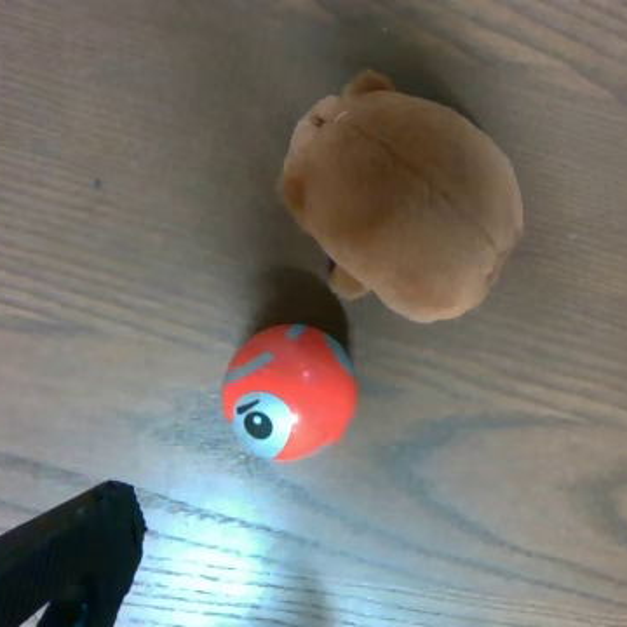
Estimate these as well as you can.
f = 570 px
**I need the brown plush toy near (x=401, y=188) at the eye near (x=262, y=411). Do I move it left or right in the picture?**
left

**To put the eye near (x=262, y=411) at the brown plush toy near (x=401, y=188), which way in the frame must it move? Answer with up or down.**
up

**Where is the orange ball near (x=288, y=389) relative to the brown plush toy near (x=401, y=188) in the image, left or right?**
left

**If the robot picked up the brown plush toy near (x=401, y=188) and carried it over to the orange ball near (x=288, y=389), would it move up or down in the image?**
down

